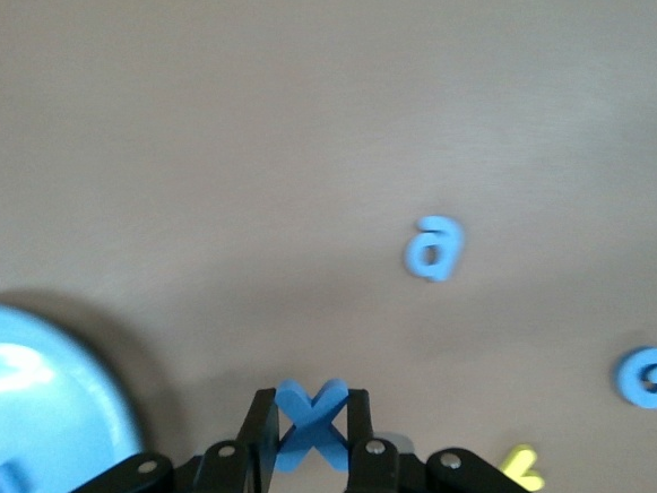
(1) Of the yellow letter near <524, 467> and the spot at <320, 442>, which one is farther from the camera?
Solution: yellow letter near <524, 467>
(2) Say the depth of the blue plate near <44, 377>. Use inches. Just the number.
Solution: 9.8
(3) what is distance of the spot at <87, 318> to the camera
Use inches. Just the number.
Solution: 10.1
